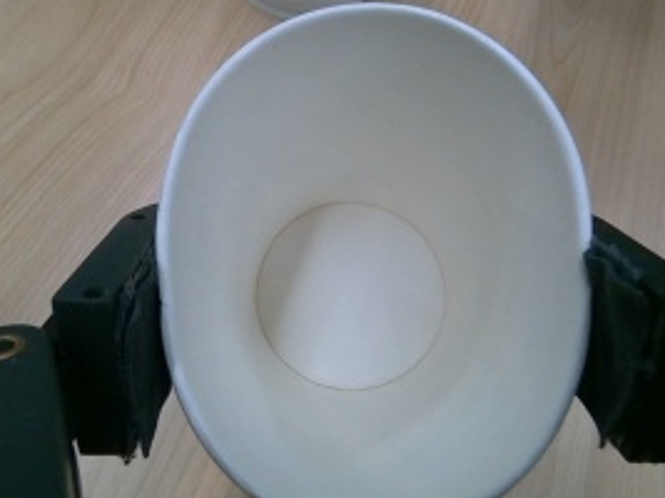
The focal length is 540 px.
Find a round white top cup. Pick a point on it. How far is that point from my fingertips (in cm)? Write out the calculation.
Where the fingertips would meet: pixel (349, 241), depth ~ 11.2 cm
Round white top cup: pixel (377, 212), depth ~ 14.7 cm
Forward = object depth - fingertip depth = 14.7 - 11.2 = 3.5 cm
Right of the fingertips ~ 1.1 cm
Down from the fingertips ~ -0.7 cm
Distance = sqrt(forward**2 + right**2 + down**2) = sqrt(3.5**2 + 1.1**2 + (-0.7)**2) = 3.7 cm
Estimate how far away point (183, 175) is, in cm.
8.5
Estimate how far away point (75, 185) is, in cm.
21.1
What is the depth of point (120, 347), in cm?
7.2
